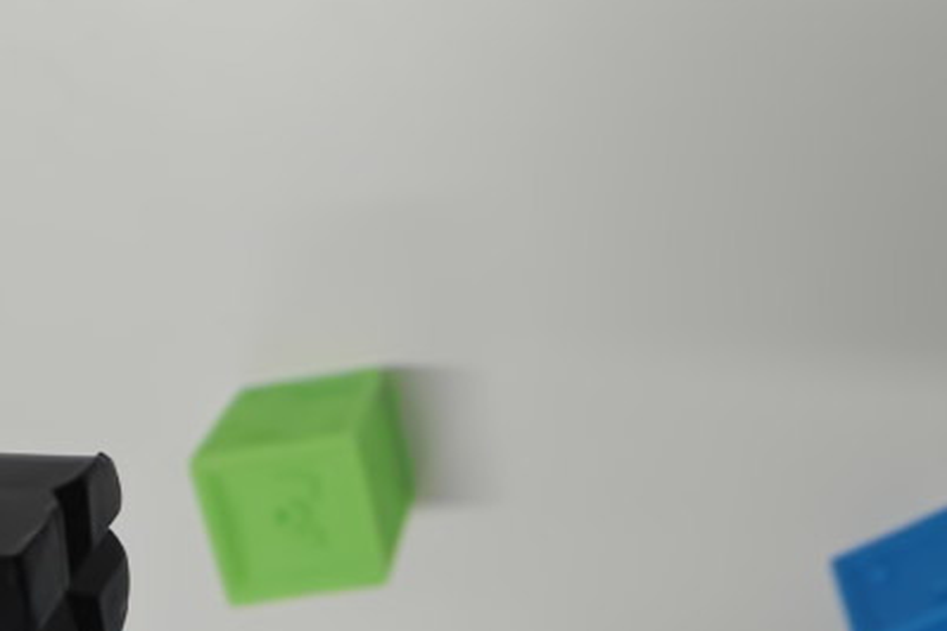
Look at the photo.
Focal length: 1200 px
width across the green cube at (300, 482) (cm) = 8
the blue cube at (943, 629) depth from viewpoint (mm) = 405
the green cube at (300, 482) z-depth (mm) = 389
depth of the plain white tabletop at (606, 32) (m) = 0.40
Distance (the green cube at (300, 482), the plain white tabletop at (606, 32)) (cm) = 18
